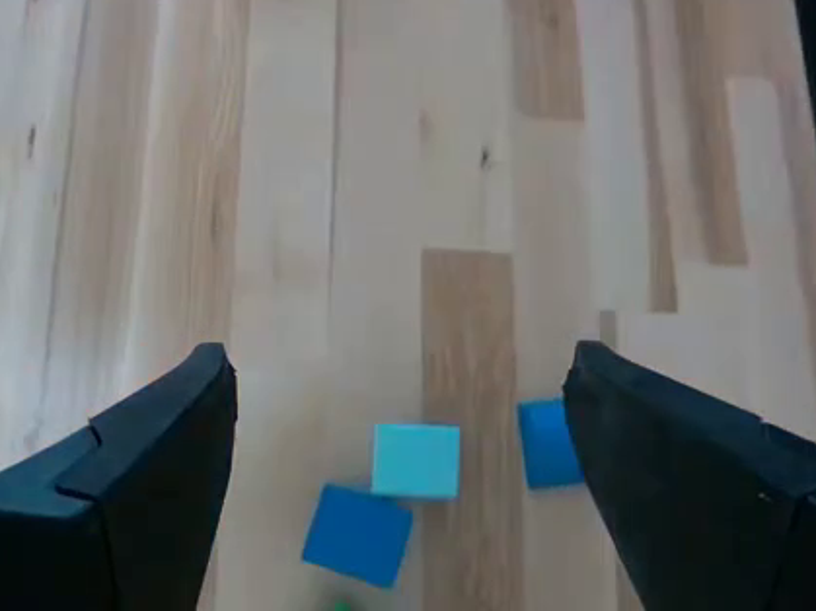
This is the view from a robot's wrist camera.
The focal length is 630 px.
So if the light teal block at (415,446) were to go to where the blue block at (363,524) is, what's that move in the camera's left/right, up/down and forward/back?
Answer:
0.02 m to the left; 0.03 m down; 0.01 m back
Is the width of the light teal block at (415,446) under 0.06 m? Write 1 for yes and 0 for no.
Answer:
1
